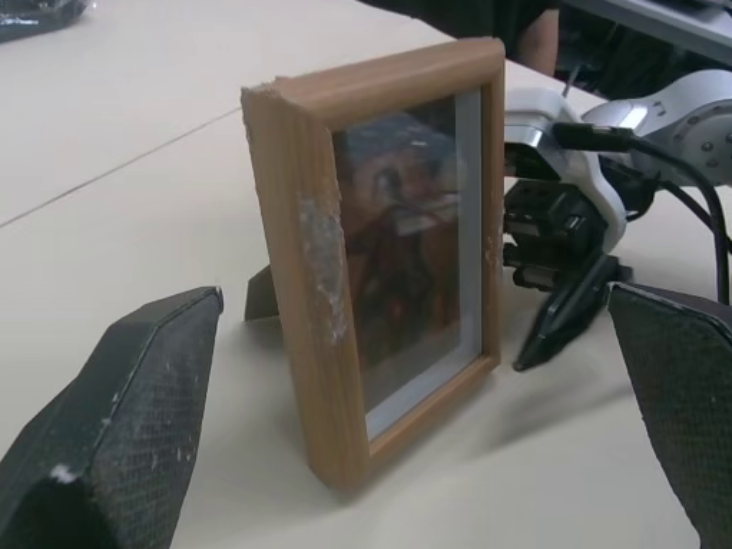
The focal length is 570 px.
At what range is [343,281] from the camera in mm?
201

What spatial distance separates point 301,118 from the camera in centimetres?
16.6

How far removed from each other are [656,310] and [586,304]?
21.1 centimetres

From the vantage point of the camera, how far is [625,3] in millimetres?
1000

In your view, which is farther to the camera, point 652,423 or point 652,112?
point 652,112

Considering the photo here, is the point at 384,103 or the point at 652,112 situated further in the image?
the point at 652,112

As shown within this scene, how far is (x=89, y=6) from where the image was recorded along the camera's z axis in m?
0.567

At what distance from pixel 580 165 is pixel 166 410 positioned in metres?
0.263

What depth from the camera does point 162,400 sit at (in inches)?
2.84

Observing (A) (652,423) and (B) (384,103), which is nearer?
(A) (652,423)

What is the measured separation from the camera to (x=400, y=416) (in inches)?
9.96

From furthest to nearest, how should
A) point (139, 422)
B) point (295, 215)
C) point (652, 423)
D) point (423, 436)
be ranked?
point (423, 436) > point (295, 215) > point (652, 423) > point (139, 422)

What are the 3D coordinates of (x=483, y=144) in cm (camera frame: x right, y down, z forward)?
(5.1, -5.7, 24.6)

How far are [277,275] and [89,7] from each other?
52.0cm

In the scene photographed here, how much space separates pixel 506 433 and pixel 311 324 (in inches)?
5.35

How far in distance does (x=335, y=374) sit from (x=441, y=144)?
10.1 cm

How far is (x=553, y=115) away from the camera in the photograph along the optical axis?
0.919 ft

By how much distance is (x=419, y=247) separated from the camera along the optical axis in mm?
239

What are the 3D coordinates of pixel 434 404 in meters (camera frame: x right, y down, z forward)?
(0.031, 0.060, 0.261)

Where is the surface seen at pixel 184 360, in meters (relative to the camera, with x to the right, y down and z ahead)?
(-0.026, 0.012, 0.081)

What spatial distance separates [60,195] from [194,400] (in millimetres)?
319

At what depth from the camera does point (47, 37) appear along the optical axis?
50.0cm

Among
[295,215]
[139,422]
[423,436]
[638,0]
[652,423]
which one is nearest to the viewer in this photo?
[139,422]
